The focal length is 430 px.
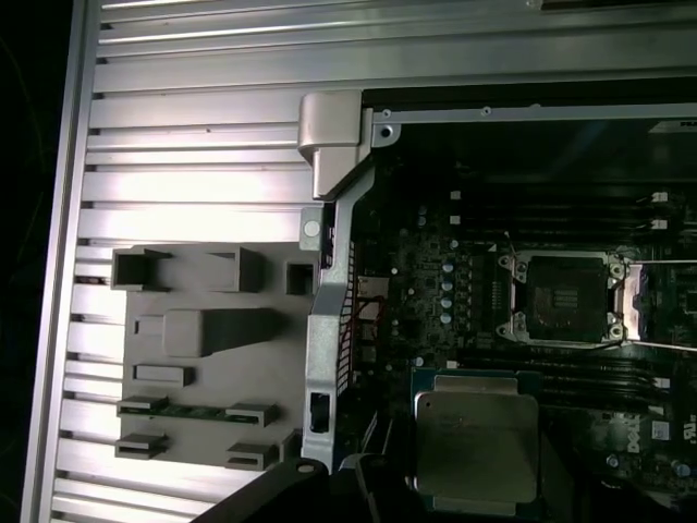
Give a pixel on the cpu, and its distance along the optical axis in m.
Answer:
[477, 445], 0.152 m

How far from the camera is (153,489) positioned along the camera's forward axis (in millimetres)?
389

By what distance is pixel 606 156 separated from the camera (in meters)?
0.263

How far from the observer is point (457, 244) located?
0.328 meters

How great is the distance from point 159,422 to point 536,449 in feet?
1.128

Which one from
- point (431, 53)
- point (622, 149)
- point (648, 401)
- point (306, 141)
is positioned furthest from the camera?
point (431, 53)

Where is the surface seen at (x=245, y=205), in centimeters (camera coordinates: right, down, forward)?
(-9.3, -5.9, 39.5)

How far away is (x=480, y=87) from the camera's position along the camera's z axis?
207mm

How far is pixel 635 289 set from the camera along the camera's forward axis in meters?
0.297

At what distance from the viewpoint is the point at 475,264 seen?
1.064 feet

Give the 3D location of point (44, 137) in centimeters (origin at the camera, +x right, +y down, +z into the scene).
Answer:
(-99.6, -43.4, 140.6)

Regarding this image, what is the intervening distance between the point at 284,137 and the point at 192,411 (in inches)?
10.05

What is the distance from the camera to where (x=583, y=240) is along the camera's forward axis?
31.5 centimetres

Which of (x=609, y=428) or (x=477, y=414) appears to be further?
(x=609, y=428)

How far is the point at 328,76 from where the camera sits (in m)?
0.388

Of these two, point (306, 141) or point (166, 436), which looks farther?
point (166, 436)

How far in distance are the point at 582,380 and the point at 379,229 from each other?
0.603ft

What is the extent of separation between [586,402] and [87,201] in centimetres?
48.1
